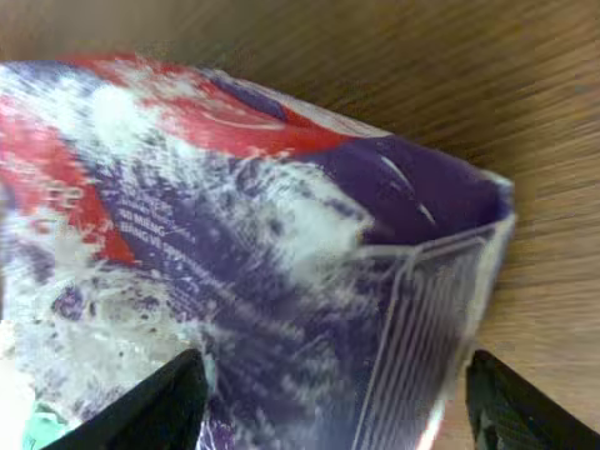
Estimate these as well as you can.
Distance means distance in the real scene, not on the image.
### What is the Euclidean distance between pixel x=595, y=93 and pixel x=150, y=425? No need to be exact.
About 11cm

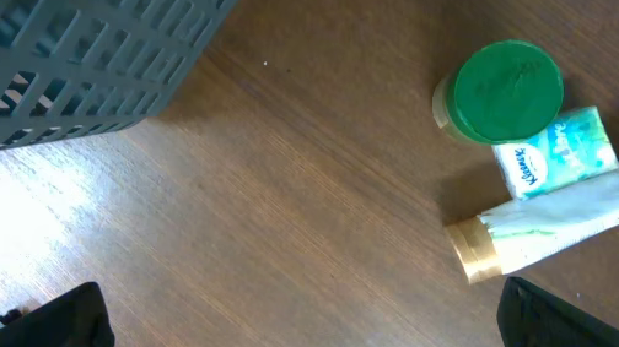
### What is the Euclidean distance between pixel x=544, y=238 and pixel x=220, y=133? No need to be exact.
About 28cm

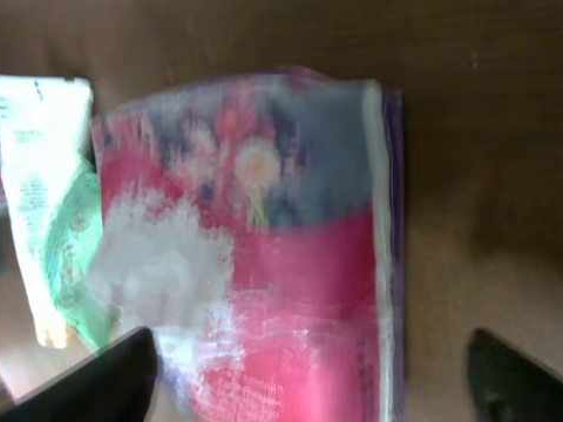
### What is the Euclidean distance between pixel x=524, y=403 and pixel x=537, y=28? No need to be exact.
About 9cm

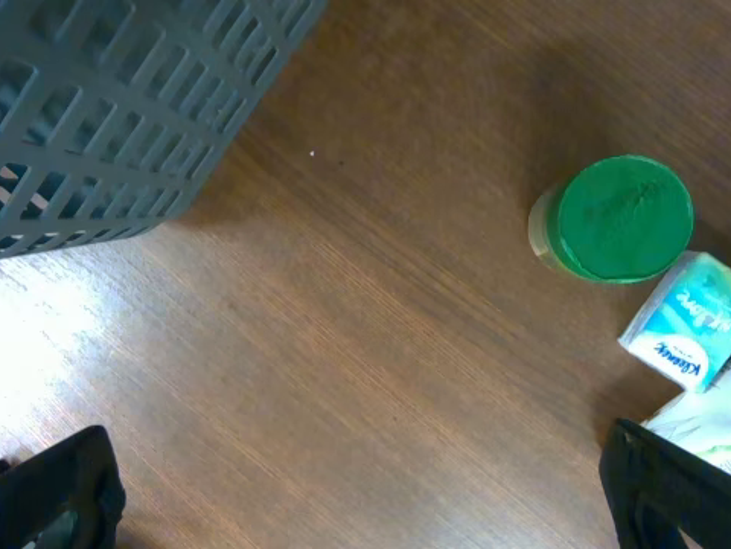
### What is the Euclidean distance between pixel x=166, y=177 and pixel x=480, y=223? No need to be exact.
About 21cm

